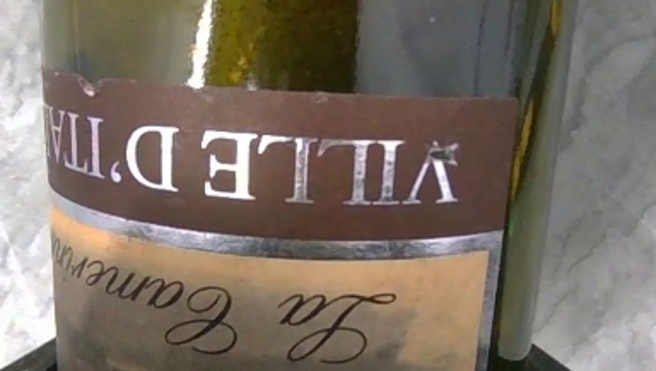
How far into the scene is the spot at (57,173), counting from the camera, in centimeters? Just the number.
9.1

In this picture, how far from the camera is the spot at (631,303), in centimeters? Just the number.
17.0

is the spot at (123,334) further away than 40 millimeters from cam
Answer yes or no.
yes

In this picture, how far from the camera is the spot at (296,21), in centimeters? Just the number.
7.6

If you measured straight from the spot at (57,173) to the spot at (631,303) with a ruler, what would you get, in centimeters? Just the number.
13.3

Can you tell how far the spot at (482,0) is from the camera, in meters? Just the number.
0.081

